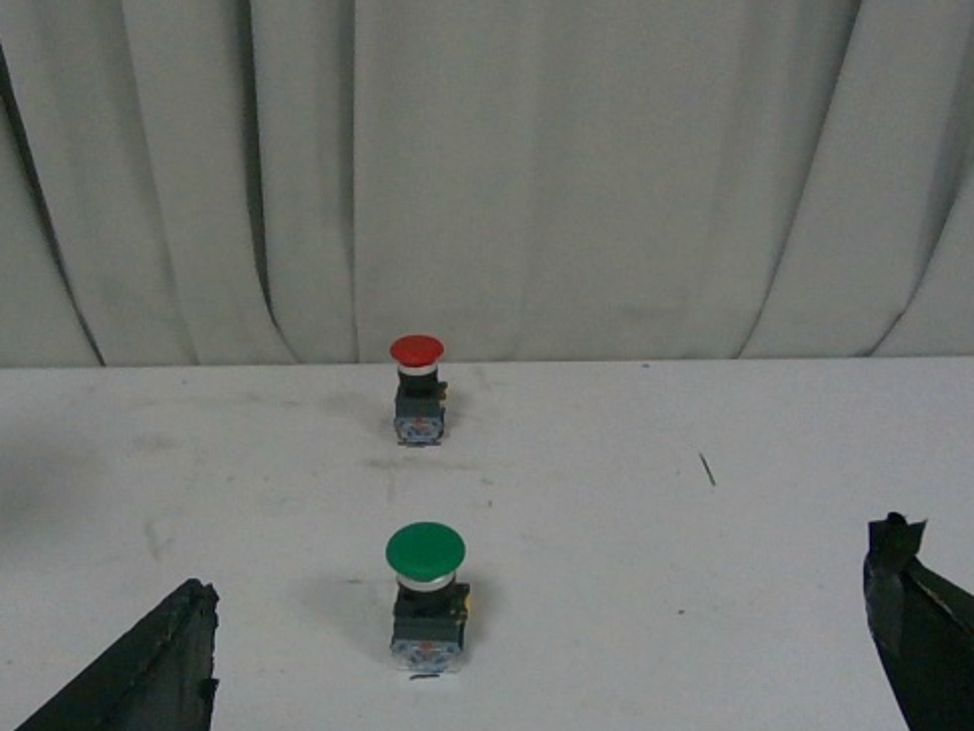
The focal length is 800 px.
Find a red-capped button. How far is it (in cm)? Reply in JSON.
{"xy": [418, 352], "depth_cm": 56.4}
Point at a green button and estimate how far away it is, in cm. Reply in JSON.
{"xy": [424, 553], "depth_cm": 38.3}
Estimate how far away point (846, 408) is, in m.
0.63
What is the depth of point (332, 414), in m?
0.64
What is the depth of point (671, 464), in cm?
57.3
